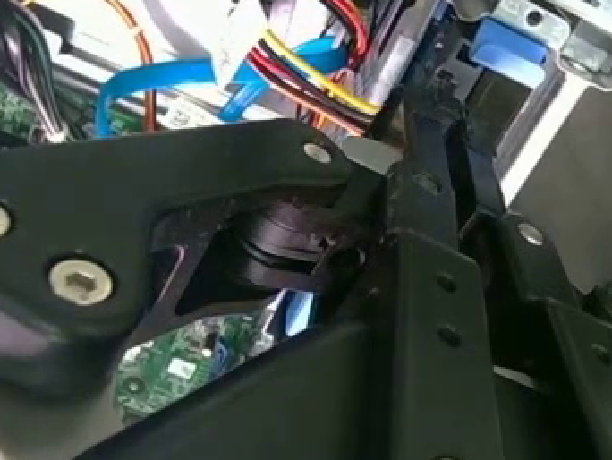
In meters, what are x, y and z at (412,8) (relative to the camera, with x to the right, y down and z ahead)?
(0.026, -0.055, 0.171)

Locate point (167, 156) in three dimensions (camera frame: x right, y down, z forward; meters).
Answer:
(-0.018, -0.010, 0.094)

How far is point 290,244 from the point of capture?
11.1 cm

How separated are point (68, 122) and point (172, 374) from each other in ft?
0.608

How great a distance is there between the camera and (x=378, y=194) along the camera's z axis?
0.383ft

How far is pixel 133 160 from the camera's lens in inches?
3.58

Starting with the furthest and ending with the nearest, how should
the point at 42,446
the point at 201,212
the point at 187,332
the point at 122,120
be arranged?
the point at 187,332
the point at 122,120
the point at 201,212
the point at 42,446

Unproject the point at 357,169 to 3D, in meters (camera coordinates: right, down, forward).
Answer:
(0.009, -0.010, 0.118)

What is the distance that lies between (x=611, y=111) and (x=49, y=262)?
23.1 centimetres

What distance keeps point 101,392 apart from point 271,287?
0.040m

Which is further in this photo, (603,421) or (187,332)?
(187,332)

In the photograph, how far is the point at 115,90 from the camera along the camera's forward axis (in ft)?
0.611

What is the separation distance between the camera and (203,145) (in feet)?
0.326

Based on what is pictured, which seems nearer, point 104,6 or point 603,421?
point 603,421

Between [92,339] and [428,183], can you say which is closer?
[92,339]

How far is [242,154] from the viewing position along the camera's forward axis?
102mm

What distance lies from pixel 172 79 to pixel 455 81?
0.265 ft

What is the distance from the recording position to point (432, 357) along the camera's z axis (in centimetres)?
7.6

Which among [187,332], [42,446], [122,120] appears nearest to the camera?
[42,446]

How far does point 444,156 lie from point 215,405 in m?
0.073

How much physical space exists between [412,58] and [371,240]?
68 millimetres

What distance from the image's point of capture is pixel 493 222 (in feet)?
0.408

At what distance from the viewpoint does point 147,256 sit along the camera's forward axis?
79 mm
